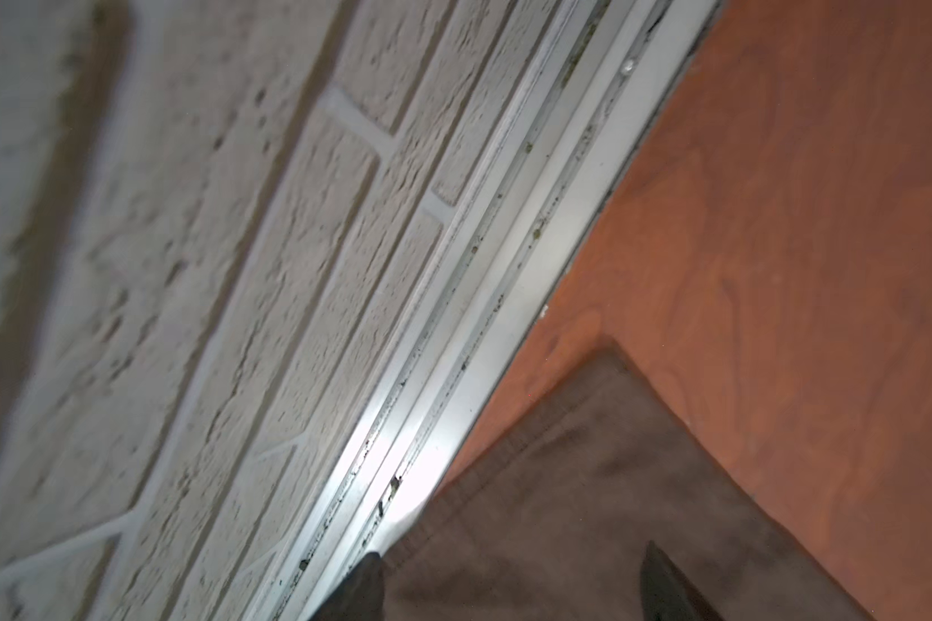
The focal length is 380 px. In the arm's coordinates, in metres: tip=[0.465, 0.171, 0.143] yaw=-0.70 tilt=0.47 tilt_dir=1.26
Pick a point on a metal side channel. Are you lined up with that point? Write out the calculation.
Metal side channel: pixel (612, 50)
Where the gripper would land: (551, 436)
Offset right in the image ≈ 0.034 m
Offset up in the image ≈ 0.211 m
Image right, in the arm's axes = (cos(yaw), sin(yaw)) = (cos(-0.70), sin(-0.70)) = (0.765, -0.644)
Image up, in the arm's axes = (-sin(yaw), cos(yaw)) = (0.644, 0.765)
Move = offset right × image right + offset up × image up = 0.034 × (0.765, -0.644) + 0.211 × (0.644, 0.765) = (0.162, 0.140) m
Target = tip + move = (0.465, 0.171) + (0.162, 0.140) = (0.627, 0.311) m
Distance to move = √(0.162² + 0.140²) = 0.214 m
Lined up (within 0.02 m)? 0.214 ≥ 0.02, so no
